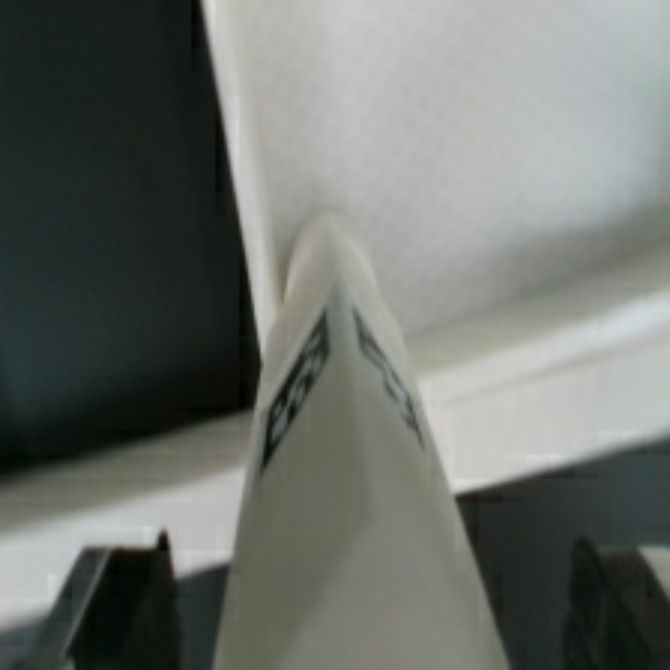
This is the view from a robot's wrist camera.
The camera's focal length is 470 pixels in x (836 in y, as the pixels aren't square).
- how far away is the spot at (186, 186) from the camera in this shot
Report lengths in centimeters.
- Roughly 18.2 centimeters from the viewpoint.
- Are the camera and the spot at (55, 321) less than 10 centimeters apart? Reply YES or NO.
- NO
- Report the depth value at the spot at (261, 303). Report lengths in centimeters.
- The depth is 16.4 centimeters.
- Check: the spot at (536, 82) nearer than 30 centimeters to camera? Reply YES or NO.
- YES
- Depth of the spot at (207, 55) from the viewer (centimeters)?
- I'd say 17.4 centimeters.
